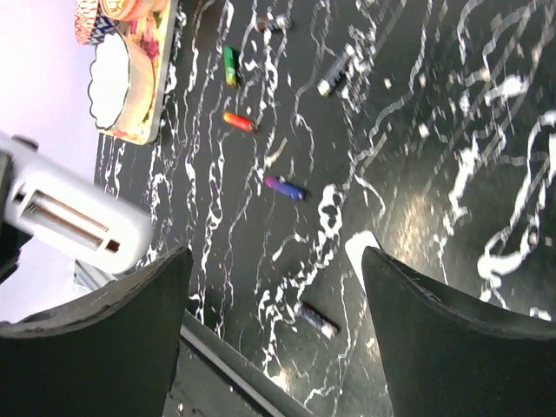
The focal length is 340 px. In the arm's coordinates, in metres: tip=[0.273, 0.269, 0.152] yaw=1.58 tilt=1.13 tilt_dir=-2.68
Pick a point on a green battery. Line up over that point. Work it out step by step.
Green battery: at (228, 52)
Going straight down, the gripper lands at: (406, 248)
Error right in the image ≈ -0.180 m
Error up in the image ≈ 0.213 m
Image right, in the arm's axes = (cos(yaw), sin(yaw)) = (cos(1.58), sin(1.58)) = (-0.009, 1.000)
Image up, in the arm's axes = (-sin(yaw), cos(yaw)) = (-1.000, -0.009)
Move = error right · image right + error up · image up = -0.180 · (-0.009, 1.000) + 0.213 · (-1.000, -0.009) = (-0.211, -0.182) m
Target = tip + move = (0.273, 0.269) + (-0.211, -0.182) = (0.062, 0.087) m
Distance to move = √((-0.211)² + (-0.182)²) = 0.279 m
Lined up before moving (within 0.02 m)? 0.279 ≥ 0.02, so no
